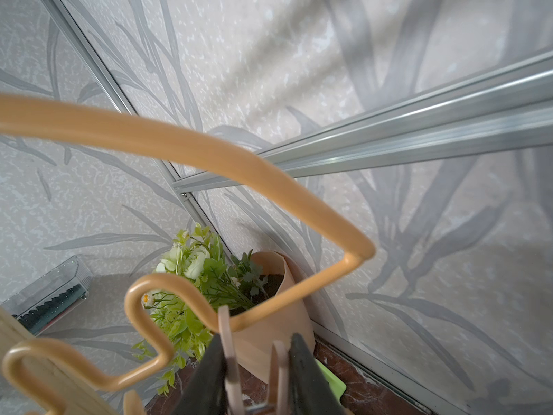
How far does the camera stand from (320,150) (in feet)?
0.667

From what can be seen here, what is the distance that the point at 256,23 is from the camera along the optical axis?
216 mm

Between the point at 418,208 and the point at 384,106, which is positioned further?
the point at 418,208

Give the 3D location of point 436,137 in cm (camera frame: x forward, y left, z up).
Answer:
(14.0, -8.9, 3.7)

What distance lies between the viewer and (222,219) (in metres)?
0.617

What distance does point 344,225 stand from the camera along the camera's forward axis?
83mm

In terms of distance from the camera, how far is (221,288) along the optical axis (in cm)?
38.6

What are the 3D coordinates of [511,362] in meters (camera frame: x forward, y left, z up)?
(0.250, -0.228, -0.142)

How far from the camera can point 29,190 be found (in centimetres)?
48.5

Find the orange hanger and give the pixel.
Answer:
(357, 251)

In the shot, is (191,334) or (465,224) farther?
(191,334)

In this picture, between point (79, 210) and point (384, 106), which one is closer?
point (384, 106)

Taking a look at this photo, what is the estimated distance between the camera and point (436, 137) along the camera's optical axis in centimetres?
14.0

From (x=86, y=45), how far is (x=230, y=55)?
520 millimetres

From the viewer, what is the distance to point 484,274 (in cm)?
21.5

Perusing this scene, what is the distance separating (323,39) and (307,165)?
0.092 m

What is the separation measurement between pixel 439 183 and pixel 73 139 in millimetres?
226

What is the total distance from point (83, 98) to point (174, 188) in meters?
0.293
